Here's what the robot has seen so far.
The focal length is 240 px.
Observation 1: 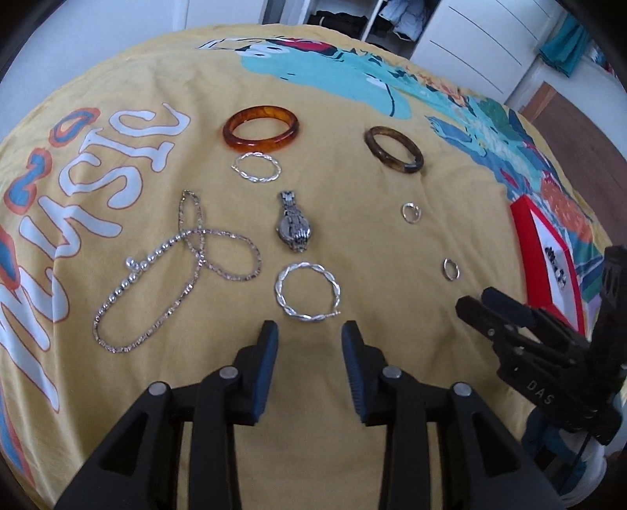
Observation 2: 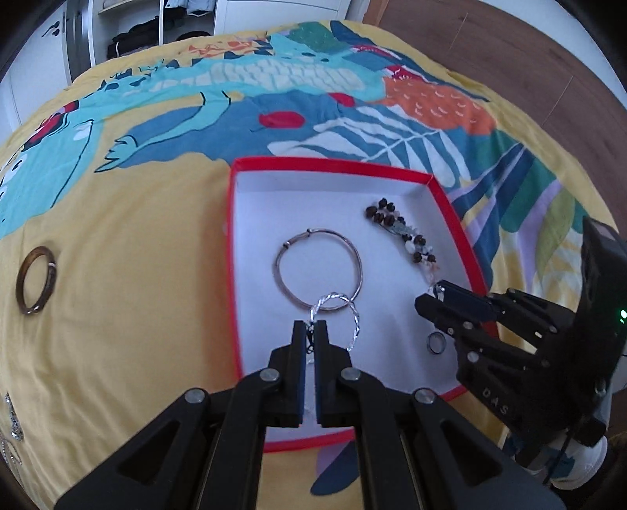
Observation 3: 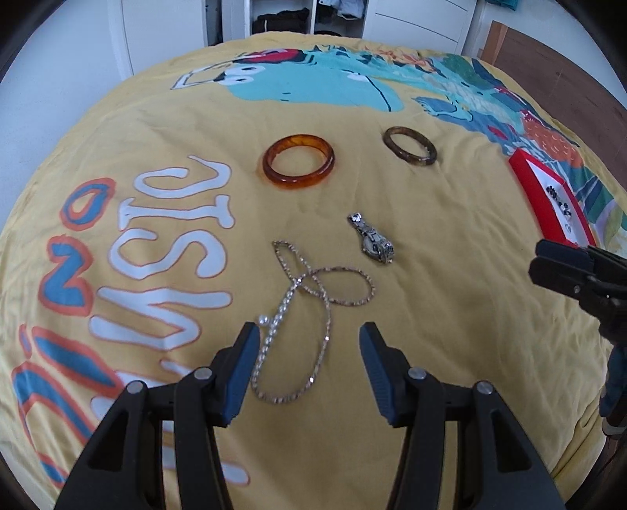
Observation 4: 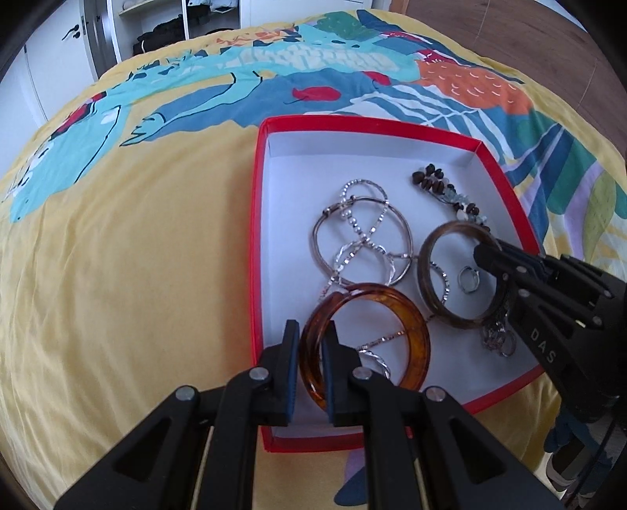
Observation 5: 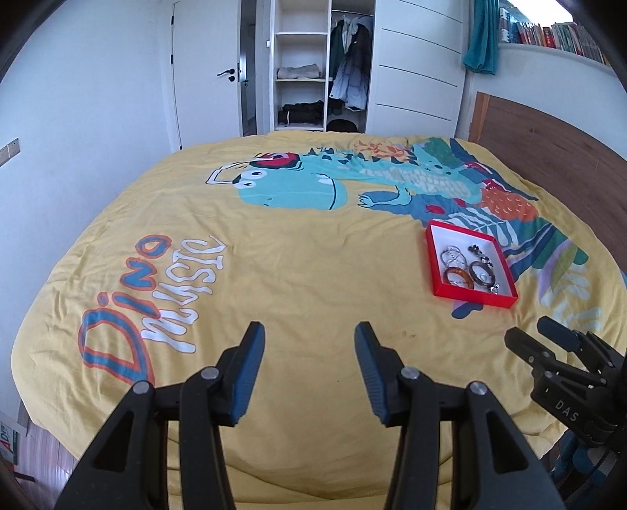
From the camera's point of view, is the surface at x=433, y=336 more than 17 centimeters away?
yes
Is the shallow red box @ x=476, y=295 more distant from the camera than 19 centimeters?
yes
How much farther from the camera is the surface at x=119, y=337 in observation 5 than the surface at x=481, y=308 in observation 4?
16.0 centimeters
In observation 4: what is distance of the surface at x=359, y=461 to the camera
approx. 9.6 centimeters
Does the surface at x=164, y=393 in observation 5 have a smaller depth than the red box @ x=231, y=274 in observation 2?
yes
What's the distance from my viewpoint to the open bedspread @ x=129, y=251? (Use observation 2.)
approx. 15.9 centimeters
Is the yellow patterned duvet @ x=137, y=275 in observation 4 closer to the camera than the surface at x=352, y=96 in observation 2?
yes
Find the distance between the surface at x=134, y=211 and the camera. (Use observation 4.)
approx. 15.4 centimeters
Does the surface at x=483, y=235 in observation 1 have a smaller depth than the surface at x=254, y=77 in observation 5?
yes
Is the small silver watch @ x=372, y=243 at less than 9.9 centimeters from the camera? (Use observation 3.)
no
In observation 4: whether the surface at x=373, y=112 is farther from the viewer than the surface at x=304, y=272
yes
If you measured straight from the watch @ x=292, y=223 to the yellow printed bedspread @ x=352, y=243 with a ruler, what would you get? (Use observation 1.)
approx. 4.5 centimeters
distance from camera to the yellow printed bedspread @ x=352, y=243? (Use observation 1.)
approx. 17.0 centimeters
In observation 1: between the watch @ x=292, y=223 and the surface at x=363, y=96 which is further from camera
the surface at x=363, y=96
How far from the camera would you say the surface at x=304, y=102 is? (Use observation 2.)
approx. 30.9 centimeters
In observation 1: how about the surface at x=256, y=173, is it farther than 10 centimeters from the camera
yes
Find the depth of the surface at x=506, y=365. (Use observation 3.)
approx. 14.2 centimeters
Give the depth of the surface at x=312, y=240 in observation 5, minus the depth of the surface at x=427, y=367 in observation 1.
38.0 centimeters
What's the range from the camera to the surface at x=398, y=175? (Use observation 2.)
approx. 22.2 centimeters
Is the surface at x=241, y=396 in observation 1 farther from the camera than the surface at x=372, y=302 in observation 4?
no
